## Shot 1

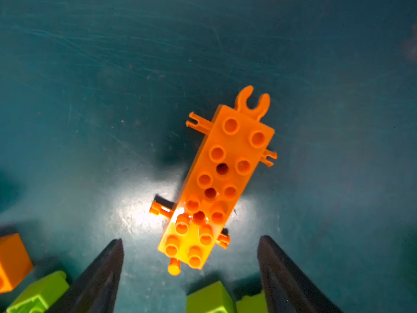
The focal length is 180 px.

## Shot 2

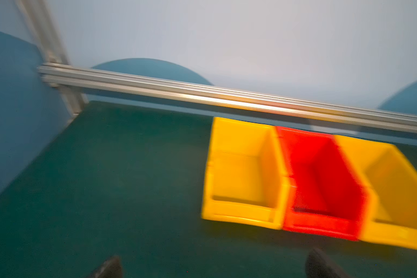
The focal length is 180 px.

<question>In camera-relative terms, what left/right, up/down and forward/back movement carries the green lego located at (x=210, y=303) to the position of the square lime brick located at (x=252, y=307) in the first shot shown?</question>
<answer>3.0 cm to the right, 0.4 cm down, 0.2 cm forward</answer>
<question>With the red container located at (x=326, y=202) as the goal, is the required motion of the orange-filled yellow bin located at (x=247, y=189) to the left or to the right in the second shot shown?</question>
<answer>right</answer>
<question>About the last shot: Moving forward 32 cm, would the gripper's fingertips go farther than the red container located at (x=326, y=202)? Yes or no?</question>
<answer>yes</answer>
